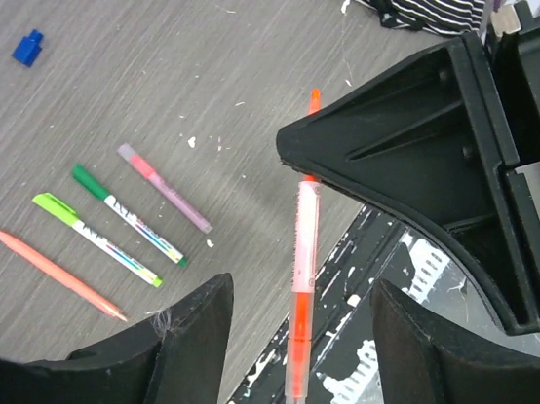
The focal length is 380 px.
Since the light green pen at (48, 202) won't move, the orange pen at (306, 228) must go to the left in the image to meet it.
the depth move for the light green pen at (48, 202) to reach the orange pen at (306, 228), relative to the camera, is closer
